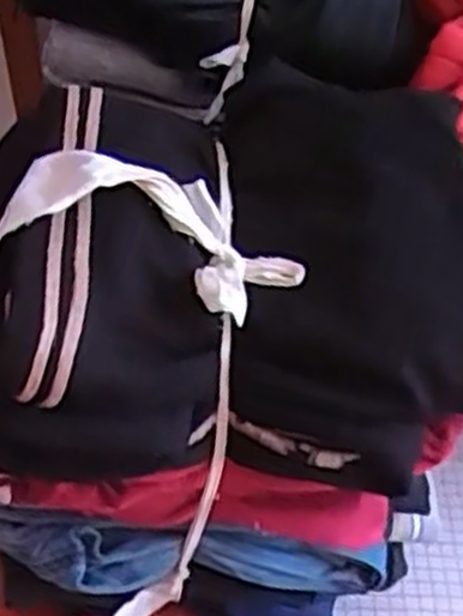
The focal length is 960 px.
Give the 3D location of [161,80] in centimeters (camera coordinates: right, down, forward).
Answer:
(-5.0, -16.1, 67.0)

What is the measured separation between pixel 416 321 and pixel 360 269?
0.122 ft

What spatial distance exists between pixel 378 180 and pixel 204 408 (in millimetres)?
141

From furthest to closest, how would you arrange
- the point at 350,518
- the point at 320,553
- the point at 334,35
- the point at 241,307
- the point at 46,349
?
the point at 334,35 → the point at 320,553 → the point at 350,518 → the point at 241,307 → the point at 46,349

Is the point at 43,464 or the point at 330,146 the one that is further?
the point at 330,146

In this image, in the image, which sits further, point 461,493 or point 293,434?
point 461,493

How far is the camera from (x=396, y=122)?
49.5 cm

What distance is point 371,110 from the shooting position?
0.516 meters

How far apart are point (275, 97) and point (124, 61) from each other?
0.543ft

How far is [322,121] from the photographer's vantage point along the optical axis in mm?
517

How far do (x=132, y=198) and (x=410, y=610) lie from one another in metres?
0.367

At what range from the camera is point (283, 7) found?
64.1cm

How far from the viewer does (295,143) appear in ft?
1.660

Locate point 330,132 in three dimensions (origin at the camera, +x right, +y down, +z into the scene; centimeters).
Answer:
(5.3, -9.4, 50.8)

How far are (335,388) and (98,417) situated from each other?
109 mm

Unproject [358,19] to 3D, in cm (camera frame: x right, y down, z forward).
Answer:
(8.3, -19.0, 62.7)

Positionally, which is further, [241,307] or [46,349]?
[241,307]

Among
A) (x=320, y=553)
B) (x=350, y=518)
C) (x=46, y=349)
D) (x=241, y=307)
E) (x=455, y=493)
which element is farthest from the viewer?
(x=455, y=493)

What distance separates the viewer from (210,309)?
44.8cm

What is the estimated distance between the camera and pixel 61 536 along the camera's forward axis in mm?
516

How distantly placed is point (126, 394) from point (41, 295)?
59 mm

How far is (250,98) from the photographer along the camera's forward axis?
55.0 cm

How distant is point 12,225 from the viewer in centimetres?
43.0
